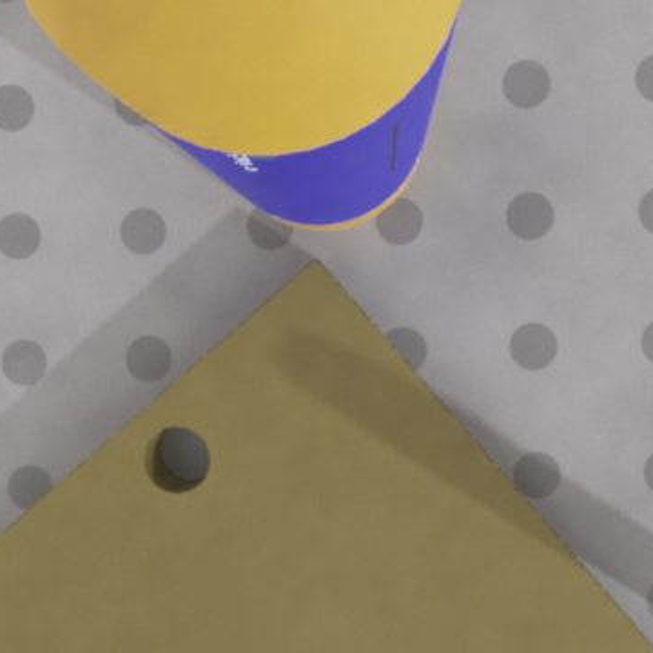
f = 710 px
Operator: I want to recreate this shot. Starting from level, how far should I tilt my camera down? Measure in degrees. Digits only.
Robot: 85
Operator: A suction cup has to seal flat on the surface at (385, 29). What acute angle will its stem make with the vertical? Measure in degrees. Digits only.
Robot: 64
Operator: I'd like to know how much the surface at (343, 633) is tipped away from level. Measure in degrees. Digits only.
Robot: 0
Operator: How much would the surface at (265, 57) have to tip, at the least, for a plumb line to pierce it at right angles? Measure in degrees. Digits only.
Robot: 64
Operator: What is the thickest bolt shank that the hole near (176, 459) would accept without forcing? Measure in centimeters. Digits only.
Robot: 1.9
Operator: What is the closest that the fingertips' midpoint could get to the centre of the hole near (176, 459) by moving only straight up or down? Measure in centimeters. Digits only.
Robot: 4.6
